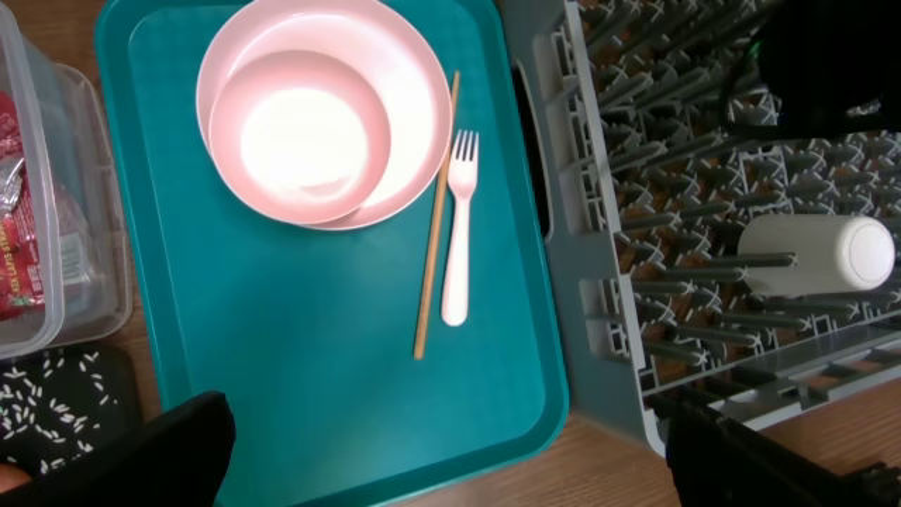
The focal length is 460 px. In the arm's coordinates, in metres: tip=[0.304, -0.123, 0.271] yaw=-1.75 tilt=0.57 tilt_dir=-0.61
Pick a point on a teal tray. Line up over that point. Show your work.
Teal tray: at (283, 302)
Where the gripper would land: (357, 316)
Gap right in the picture ≈ -0.056 m
Gap up in the picture ≈ 0.011 m
Picture right, in the arm's axes = (cos(yaw), sin(yaw)) = (cos(-1.75), sin(-1.75)) = (-0.178, -0.984)
Picture up, in the arm's axes = (-sin(yaw), cos(yaw)) = (0.984, -0.178)
Move = gap right × picture right + gap up × picture up = -0.056 × (-0.178, -0.984) + 0.011 × (0.984, -0.178) = (0.021, 0.053) m
Target = tip + move = (0.304, -0.123) + (0.021, 0.053) = (0.325, -0.070) m
Length of the move = √(0.021² + 0.053²) = 0.057 m
Lined up before moving (within 0.02 m)? 0.057 ≥ 0.02, so no
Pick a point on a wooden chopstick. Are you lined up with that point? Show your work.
Wooden chopstick: at (455, 89)
Where the gripper would land: (357, 316)
Gap right in the picture ≈ 0.075 m
Gap up in the picture ≈ 0.191 m
Picture right, in the arm's axes = (cos(yaw), sin(yaw)) = (cos(-1.75), sin(-1.75)) = (-0.178, -0.984)
Picture up, in the arm's axes = (-sin(yaw), cos(yaw)) = (0.984, -0.178)
Move = gap right × picture right + gap up × picture up = 0.075 × (-0.178, -0.984) + 0.191 × (0.984, -0.178) = (0.175, -0.108) m
Target = tip + move = (0.304, -0.123) + (0.175, -0.108) = (0.479, -0.231) m
Length of the move = √(0.175² + (-0.108)²) = 0.206 m
Lined up (within 0.02 m)? 0.206 ≥ 0.02, so no
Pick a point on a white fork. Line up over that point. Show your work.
White fork: at (465, 164)
Where the gripper would land: (357, 316)
Gap right in the picture ≈ 0.084 m
Gap up in the picture ≈ 0.127 m
Picture right, in the arm's axes = (cos(yaw), sin(yaw)) = (cos(-1.75), sin(-1.75)) = (-0.178, -0.984)
Picture up, in the arm's axes = (-sin(yaw), cos(yaw)) = (0.984, -0.178)
Move = gap right × picture right + gap up × picture up = 0.084 × (-0.178, -0.984) + 0.127 × (0.984, -0.178) = (0.110, -0.105) m
Target = tip + move = (0.304, -0.123) + (0.110, -0.105) = (0.414, -0.228) m
Length of the move = √(0.110² + (-0.105)²) = 0.152 m
Lined up before moving (within 0.02 m)? 0.152 ≥ 0.02, so no
